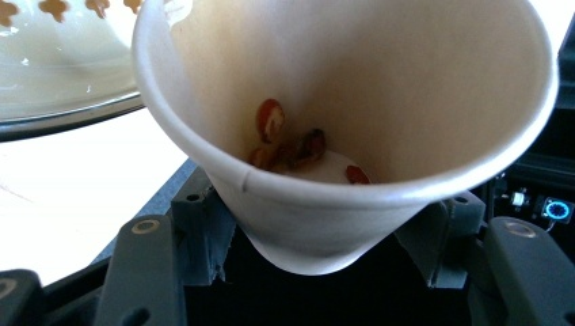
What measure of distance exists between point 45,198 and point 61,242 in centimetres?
3.4

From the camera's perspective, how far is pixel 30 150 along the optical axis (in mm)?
169

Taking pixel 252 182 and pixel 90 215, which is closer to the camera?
pixel 252 182

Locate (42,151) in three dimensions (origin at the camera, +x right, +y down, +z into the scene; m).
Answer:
(-0.146, -0.007, 0.174)

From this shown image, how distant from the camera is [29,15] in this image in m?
0.077

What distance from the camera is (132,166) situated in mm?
230

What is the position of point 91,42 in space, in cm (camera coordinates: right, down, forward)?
(-6.2, -3.8, 9.2)

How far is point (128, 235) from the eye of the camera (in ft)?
0.216

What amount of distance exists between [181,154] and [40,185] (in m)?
0.111

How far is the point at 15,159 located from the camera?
0.539 ft

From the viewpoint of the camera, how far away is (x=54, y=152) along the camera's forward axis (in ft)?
0.592

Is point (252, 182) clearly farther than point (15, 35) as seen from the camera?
No

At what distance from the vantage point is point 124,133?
0.217 metres

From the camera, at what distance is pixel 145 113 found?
0.229 metres

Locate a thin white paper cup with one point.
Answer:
(339,136)

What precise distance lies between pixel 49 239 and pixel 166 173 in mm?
95

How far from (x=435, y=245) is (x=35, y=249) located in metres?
0.226
